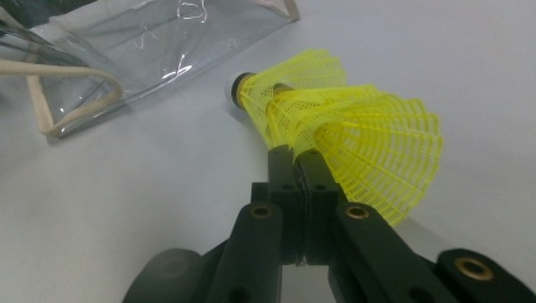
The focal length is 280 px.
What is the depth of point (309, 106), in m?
0.122
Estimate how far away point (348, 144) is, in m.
0.151
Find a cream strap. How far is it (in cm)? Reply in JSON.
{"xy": [34, 72], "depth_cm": 16.2}
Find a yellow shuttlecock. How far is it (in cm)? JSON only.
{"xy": [371, 129], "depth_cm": 14.1}
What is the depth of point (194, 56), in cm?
26.0
